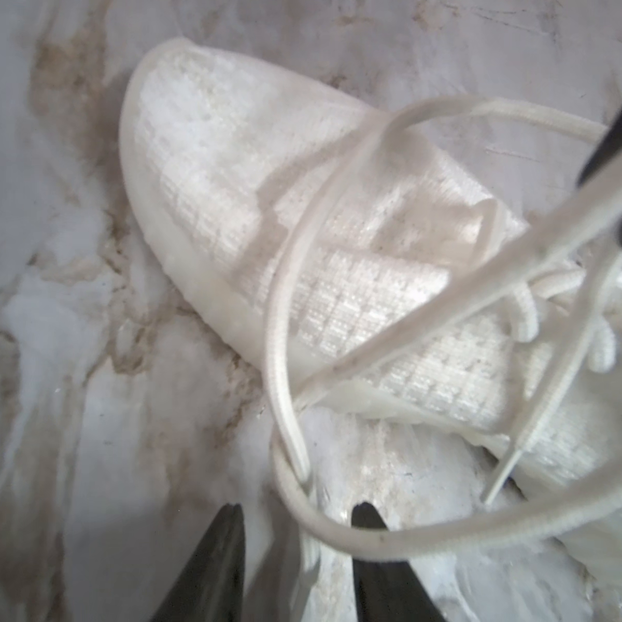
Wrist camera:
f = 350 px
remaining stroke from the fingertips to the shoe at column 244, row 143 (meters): 0.033
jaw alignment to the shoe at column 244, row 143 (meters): left: 0.013 / up: 0.086
